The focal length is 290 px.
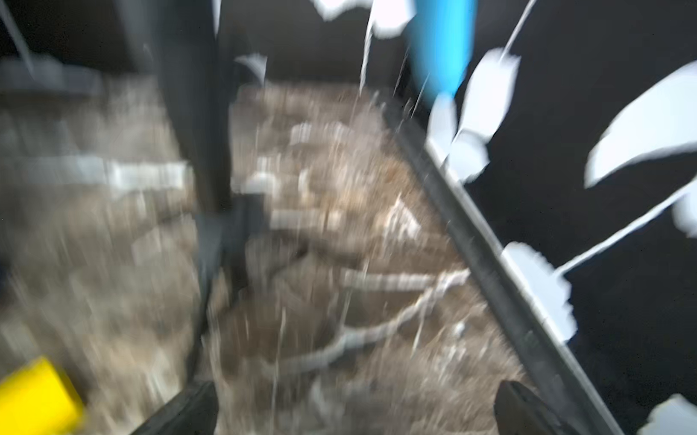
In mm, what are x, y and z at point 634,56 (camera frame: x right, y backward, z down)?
(229, -231, -120)

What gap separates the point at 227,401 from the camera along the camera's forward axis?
0.167 metres

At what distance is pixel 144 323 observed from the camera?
18.4cm

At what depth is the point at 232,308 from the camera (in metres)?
0.200

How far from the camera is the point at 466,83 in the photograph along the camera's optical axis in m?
0.397

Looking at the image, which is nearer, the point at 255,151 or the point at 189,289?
the point at 189,289

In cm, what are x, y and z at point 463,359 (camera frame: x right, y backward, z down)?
(8.6, -20.9, 9.9)

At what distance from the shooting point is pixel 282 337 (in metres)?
0.195

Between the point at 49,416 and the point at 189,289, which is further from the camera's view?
the point at 189,289

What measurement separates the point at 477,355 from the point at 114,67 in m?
0.456

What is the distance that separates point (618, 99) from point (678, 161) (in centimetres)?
6.5

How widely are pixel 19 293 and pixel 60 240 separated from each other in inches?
1.53

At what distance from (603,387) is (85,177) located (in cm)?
49.7

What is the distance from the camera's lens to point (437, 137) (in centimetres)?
45.5

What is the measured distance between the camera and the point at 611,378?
0.259 metres

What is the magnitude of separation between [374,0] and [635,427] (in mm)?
495

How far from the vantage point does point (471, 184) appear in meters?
0.405

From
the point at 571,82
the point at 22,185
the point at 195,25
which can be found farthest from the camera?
the point at 571,82

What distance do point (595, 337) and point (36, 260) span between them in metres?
0.463

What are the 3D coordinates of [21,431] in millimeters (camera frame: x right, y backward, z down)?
(-154, -133, 94)

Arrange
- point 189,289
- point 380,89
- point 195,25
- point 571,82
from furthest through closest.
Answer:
point 380,89 → point 571,82 → point 189,289 → point 195,25

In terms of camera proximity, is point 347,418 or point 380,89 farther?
point 380,89

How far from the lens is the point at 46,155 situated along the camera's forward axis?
248 mm
